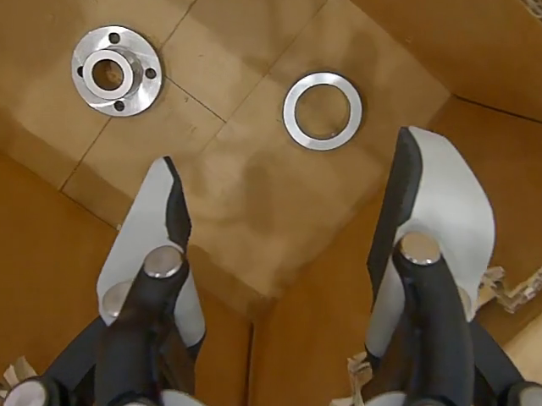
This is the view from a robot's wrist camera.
Operator: Determine the physical width of the silver flanged hub at x=117, y=72. A rough figure will do. Say it as you would aloud.
Robot: fifty-eight millimetres
Operator: Say the depth of the silver flanged hub at x=117, y=72. A rough figure will do. Say it as you would aloud.
Robot: two hundred sixty-eight millimetres
